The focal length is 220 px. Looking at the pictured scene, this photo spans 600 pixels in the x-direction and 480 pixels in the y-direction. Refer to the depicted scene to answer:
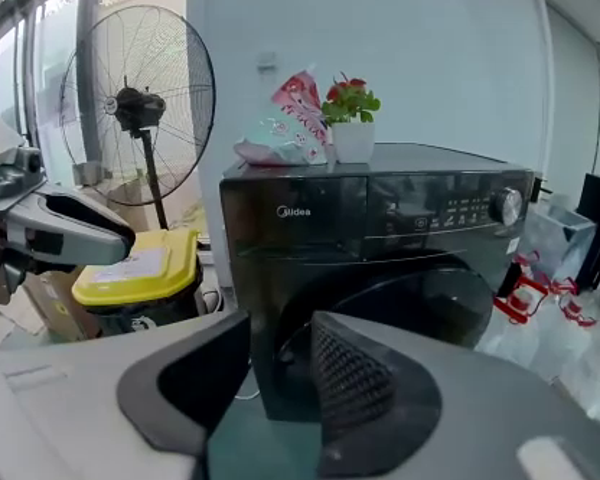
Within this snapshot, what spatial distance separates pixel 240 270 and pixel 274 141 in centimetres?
21.0

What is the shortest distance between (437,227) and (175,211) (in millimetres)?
1977

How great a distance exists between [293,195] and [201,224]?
1740 mm

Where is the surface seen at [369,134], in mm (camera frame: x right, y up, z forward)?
(115, 166, 317)

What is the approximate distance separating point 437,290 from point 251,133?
40.2 cm

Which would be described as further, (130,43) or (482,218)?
(130,43)

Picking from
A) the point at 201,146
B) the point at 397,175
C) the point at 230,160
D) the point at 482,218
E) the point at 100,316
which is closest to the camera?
the point at 397,175

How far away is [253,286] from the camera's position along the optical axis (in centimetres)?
36.1

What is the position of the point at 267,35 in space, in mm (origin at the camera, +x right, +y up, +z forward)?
(-126, 889, 695)

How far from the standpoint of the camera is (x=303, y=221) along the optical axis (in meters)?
0.305

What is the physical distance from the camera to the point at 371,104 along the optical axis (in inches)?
12.42

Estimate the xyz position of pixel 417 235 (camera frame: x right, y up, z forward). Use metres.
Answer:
(0.182, 0.003, 0.320)

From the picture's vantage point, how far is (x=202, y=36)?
664 millimetres

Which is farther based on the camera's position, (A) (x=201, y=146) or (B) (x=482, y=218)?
(A) (x=201, y=146)

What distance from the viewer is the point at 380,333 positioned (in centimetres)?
8.0

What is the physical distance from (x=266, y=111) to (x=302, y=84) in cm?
12.6

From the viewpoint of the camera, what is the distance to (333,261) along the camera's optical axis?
336 mm

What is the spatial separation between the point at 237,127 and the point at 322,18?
648mm

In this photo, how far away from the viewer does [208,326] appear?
83 millimetres

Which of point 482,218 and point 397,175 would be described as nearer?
point 397,175

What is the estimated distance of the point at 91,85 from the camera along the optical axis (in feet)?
2.648

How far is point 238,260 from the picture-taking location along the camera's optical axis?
337mm

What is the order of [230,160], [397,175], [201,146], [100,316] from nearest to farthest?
[397,175], [100,316], [201,146], [230,160]
